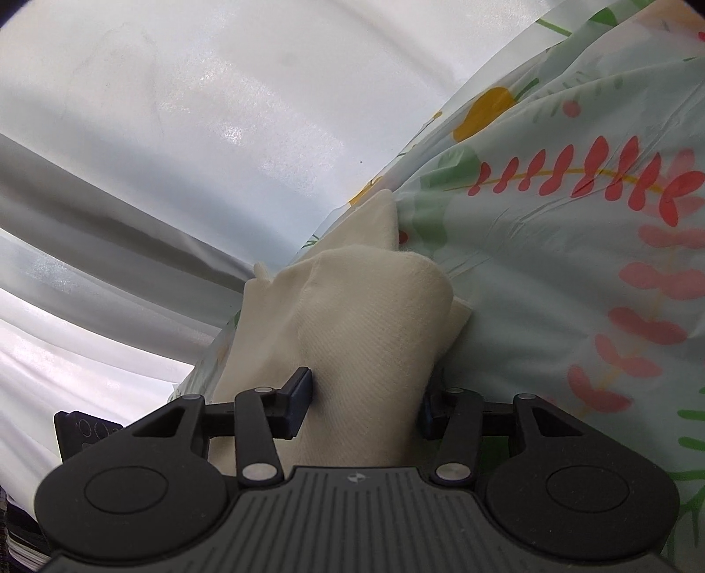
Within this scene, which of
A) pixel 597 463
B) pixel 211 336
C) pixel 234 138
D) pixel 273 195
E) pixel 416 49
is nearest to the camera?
pixel 597 463

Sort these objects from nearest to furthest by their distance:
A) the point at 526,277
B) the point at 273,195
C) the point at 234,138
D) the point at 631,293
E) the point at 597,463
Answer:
the point at 597,463, the point at 631,293, the point at 526,277, the point at 234,138, the point at 273,195

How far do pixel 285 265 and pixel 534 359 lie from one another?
0.386 metres

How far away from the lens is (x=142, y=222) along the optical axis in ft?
1.207

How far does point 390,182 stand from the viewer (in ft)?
0.947

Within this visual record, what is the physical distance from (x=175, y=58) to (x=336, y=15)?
15.1 cm

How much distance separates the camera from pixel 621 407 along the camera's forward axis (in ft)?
0.253

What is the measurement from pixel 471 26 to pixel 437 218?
0.644 feet

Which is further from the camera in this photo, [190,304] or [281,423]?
[190,304]

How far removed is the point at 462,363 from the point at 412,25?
0.884ft

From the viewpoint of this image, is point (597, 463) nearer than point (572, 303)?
Yes

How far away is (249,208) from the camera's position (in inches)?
14.67

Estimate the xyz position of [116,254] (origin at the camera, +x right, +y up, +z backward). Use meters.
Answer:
(-0.348, 0.065, -0.385)

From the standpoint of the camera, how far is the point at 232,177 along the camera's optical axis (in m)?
0.335

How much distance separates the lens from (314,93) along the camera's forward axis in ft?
0.871

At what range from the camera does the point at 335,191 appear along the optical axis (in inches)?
14.51

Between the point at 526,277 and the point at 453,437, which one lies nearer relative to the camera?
the point at 453,437

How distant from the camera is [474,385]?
0.134 metres

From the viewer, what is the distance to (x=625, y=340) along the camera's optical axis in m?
0.083

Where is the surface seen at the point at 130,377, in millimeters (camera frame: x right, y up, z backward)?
(-640, -224, -763)

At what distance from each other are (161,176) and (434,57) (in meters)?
0.314

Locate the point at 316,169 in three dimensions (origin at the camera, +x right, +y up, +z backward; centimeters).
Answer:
(-4.3, 14.1, -34.1)

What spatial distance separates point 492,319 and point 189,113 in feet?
1.059
